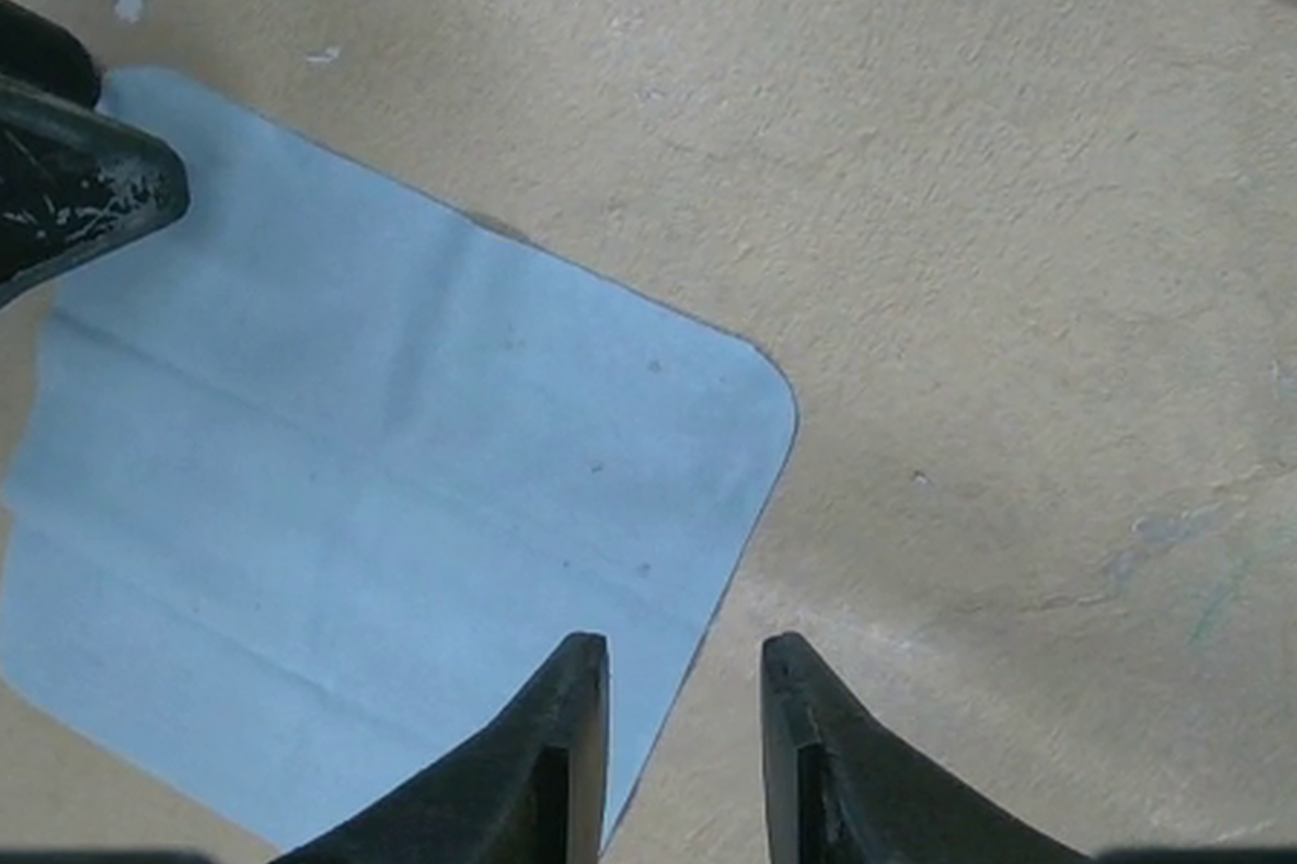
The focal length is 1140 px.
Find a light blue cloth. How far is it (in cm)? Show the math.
Pixel: (356, 449)
Endpoints: (39, 371), (682, 674)
Size in pixels = √((682 − 39)² + (674 − 371)²) = 711 px
True size ≈ 13.6 cm
Depth = focal length × true size / size in pixels = 1140 × 13.6 / 711 = 21.8 cm
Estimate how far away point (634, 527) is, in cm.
19.3
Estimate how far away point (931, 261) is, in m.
0.168
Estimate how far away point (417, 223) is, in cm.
18.7
